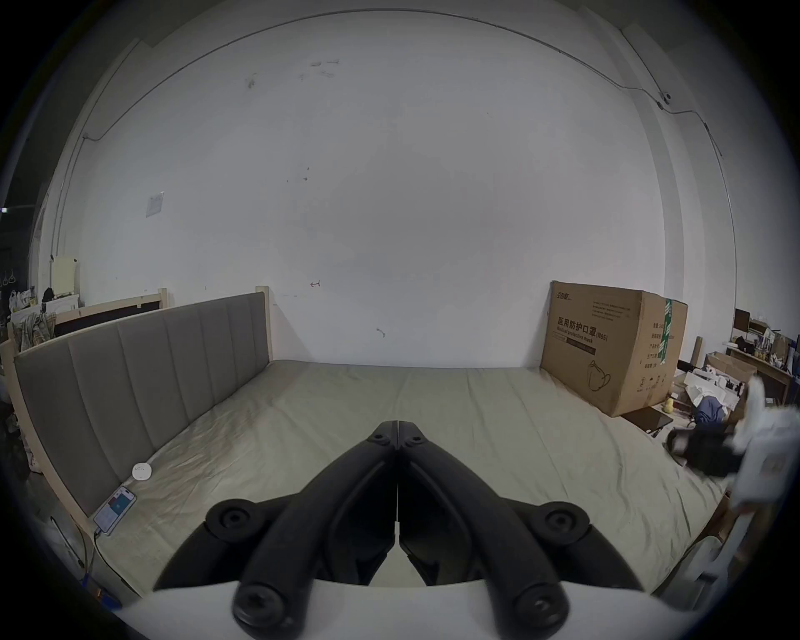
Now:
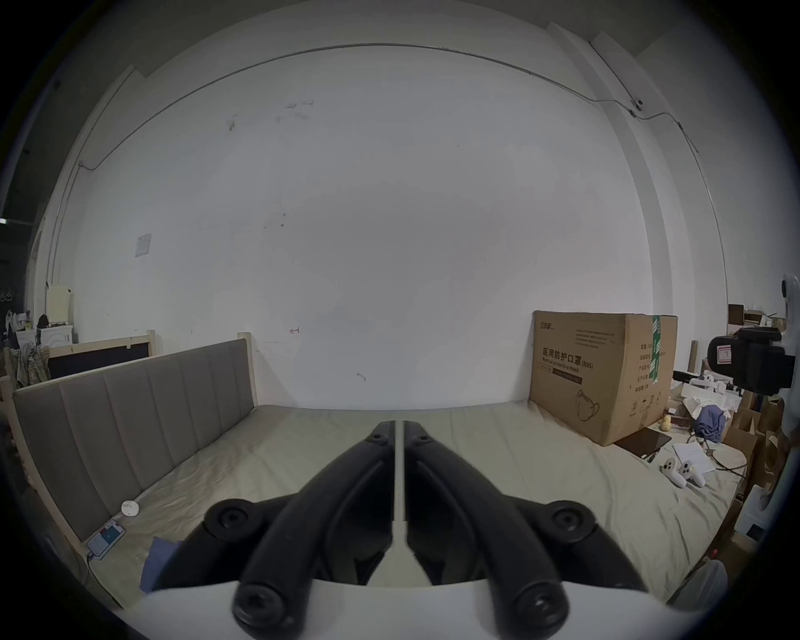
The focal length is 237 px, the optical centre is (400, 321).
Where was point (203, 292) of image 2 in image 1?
[219, 246]
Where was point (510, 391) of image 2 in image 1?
[523, 356]
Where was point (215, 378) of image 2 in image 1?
[233, 331]
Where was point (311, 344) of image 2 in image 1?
[331, 298]
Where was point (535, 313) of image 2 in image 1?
[553, 282]
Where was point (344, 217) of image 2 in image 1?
[371, 173]
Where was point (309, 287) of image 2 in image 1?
[332, 240]
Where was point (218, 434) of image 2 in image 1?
[234, 388]
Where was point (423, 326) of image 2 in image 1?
[444, 285]
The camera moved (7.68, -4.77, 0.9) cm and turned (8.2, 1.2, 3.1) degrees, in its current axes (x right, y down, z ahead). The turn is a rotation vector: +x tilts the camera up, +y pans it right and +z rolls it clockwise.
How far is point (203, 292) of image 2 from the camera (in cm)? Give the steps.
In image 1: (219, 246)
Lens distortion: too large to triangulate
Depth ~ 104.8 cm
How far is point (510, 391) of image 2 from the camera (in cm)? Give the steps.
In image 1: (523, 356)
Lens distortion: too large to triangulate
Depth ~ 117.1 cm
